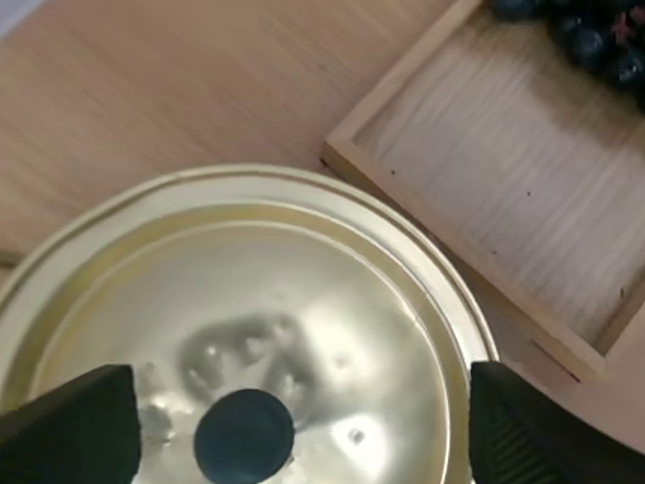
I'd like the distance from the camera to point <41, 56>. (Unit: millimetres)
278 millimetres

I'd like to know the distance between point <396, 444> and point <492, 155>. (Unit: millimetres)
149 millimetres

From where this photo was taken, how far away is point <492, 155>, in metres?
0.272 metres

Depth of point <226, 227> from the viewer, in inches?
7.8 inches

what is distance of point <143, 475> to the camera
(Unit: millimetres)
178 millimetres

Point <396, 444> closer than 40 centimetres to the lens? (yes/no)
yes

